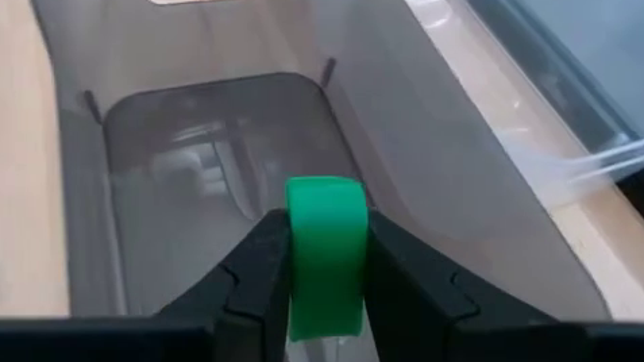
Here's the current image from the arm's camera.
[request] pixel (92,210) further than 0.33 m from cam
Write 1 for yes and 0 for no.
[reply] 0
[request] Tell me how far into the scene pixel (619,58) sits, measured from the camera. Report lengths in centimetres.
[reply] 27.0 cm.
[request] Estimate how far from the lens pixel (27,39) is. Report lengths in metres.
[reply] 0.229 m.
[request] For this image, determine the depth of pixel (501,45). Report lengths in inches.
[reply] 11.8 in.
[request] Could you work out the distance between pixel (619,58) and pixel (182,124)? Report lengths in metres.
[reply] 0.258 m.
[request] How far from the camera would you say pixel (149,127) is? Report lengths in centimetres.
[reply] 21.5 cm.
